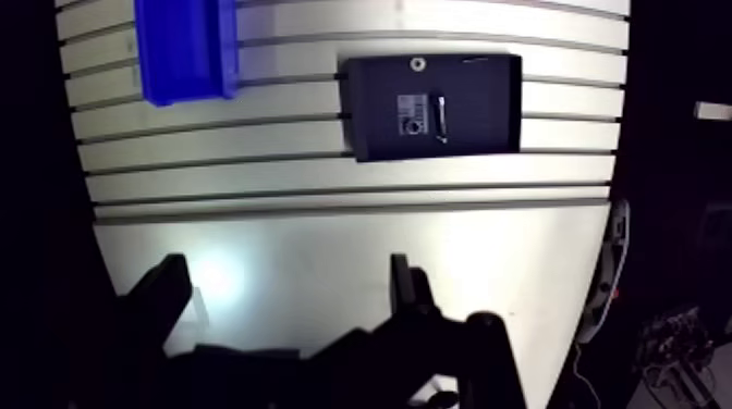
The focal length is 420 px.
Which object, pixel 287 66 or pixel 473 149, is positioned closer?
pixel 287 66

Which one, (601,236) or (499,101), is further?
(601,236)

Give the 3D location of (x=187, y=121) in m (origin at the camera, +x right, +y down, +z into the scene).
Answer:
(-0.226, -0.123, 0.501)

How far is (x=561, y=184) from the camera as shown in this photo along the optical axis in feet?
1.833

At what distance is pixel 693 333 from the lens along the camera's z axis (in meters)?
1.788

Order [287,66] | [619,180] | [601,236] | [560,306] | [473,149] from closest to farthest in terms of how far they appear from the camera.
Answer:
[287,66]
[473,149]
[601,236]
[560,306]
[619,180]

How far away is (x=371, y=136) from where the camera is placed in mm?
512

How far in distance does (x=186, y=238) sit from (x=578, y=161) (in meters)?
0.573

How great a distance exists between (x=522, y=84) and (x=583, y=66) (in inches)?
4.43

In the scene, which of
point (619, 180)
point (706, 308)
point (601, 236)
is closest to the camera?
point (601, 236)

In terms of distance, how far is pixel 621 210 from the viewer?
0.565 metres

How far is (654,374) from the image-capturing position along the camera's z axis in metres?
1.802

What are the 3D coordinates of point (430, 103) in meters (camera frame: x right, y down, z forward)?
(0.085, -0.138, 0.496)

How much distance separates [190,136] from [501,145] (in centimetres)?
40.9

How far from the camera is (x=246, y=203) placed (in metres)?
0.556

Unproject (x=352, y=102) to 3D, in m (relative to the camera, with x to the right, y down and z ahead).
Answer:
(-0.011, -0.130, 0.470)

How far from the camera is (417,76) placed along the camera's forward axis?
48.3 cm

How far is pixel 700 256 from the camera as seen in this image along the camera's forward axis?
1.783 metres

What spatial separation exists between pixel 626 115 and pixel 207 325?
1.665 meters

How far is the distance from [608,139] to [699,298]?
90.15 inches

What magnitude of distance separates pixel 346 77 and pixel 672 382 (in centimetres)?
240.9

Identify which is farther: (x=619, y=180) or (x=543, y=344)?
(x=619, y=180)

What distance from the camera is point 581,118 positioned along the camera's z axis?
0.517m
